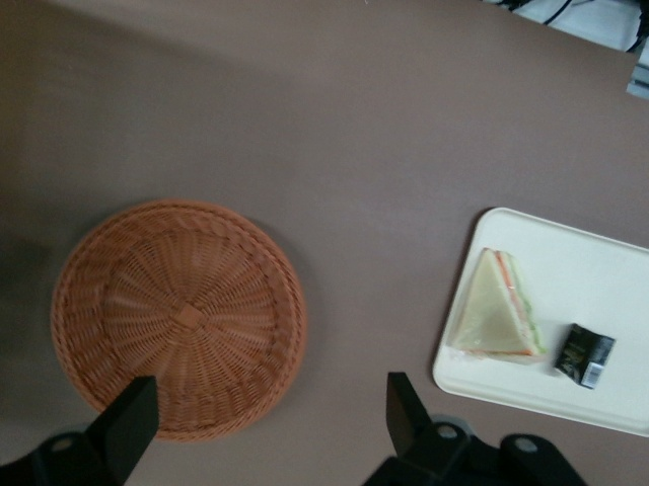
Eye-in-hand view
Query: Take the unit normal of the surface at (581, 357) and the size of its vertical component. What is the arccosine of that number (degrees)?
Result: ~88°
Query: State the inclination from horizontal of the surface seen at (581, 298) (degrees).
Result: ~0°
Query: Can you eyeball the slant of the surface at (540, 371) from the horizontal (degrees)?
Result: ~0°
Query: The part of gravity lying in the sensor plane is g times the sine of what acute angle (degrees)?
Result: ~7°
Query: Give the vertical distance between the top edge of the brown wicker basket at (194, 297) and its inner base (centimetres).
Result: ~4.6 centimeters
